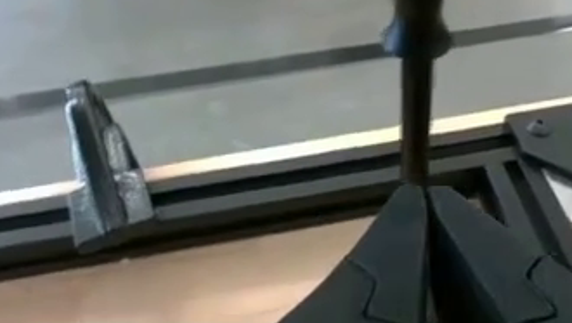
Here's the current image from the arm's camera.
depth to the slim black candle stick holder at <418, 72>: 88mm.
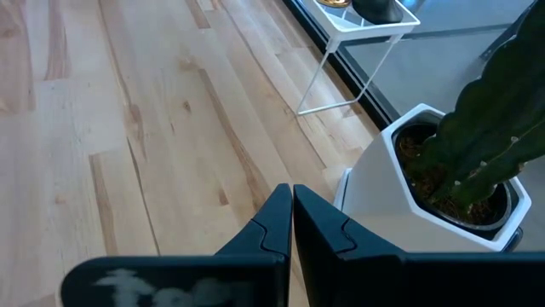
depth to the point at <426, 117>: 270mm.
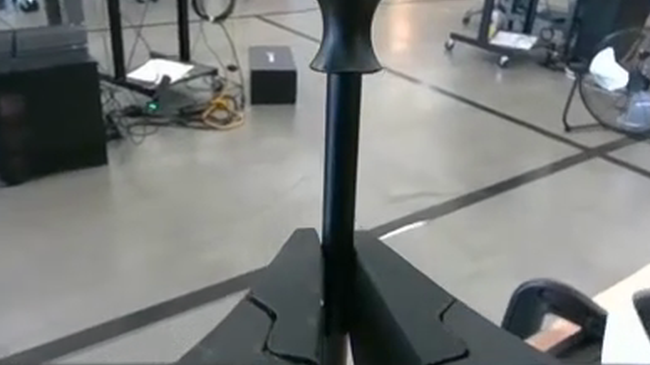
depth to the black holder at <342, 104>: 94mm.
